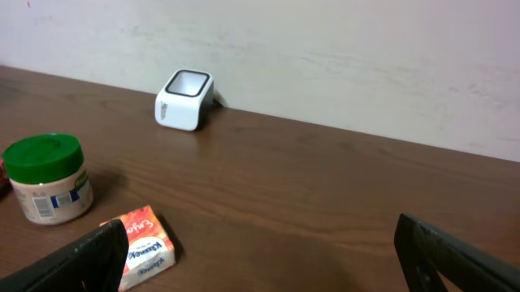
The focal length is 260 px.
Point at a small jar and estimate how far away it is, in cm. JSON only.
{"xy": [44, 159], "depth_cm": 25.5}
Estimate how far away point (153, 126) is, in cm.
50.8
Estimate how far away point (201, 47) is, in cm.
58.3
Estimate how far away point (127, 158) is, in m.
0.409
